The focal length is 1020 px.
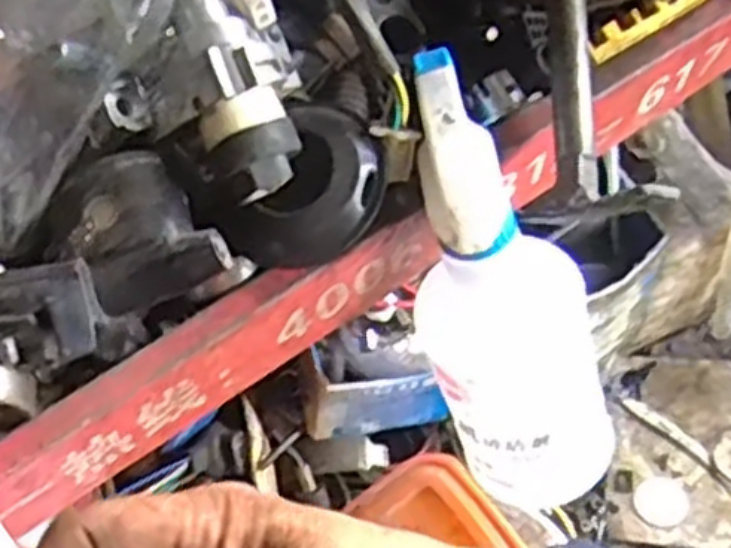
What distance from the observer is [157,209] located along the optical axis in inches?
14.21

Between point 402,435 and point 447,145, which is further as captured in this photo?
point 402,435

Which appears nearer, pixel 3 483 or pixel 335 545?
pixel 335 545

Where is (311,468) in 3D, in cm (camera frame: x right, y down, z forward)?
(-3.7, 13.5, 70.6)

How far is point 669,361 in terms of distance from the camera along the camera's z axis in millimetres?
853

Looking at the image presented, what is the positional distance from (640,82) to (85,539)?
0.303 metres

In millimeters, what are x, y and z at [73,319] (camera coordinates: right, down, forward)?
(-98, 15, 341)

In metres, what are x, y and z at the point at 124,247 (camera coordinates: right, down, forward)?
(-0.083, -0.009, 0.352)

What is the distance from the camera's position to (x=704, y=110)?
80.4 cm

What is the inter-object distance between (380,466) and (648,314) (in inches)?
9.16

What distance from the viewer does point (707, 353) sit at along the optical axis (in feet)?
2.787

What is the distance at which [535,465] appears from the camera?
0.465 m

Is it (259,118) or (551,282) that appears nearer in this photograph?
(259,118)

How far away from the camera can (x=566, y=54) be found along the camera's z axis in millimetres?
407

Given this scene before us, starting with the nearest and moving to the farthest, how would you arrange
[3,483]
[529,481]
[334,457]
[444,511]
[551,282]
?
[3,483]
[551,282]
[529,481]
[444,511]
[334,457]

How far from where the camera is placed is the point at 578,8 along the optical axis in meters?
0.408

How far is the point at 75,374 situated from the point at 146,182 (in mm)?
85

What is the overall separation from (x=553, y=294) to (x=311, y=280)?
11.0 centimetres

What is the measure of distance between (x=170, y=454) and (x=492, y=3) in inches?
14.07

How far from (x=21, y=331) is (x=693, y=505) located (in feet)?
1.925

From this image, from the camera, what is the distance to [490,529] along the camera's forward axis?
1.829 ft

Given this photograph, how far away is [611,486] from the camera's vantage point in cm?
78.9

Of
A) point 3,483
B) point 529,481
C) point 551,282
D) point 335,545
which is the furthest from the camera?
point 529,481
